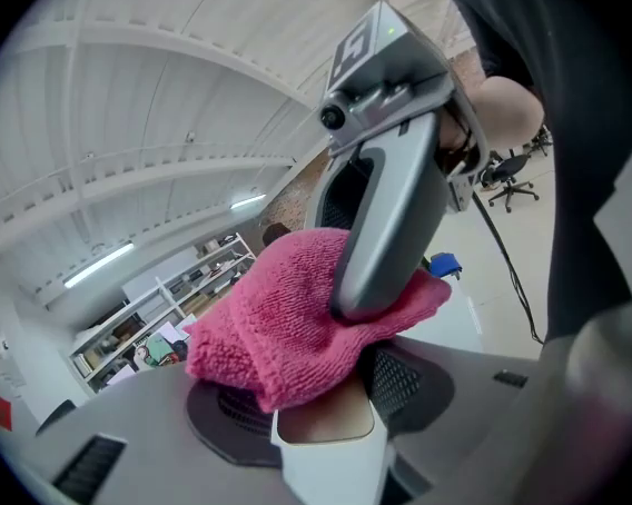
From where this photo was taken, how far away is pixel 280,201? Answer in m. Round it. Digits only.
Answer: 4.81
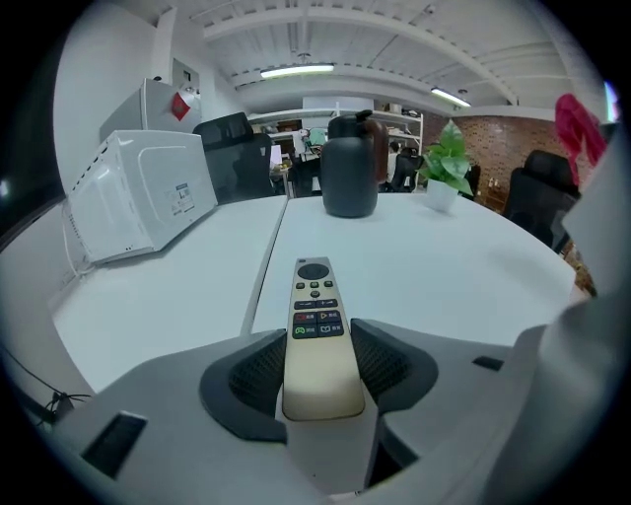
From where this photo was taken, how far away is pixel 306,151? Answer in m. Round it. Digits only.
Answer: 1.31
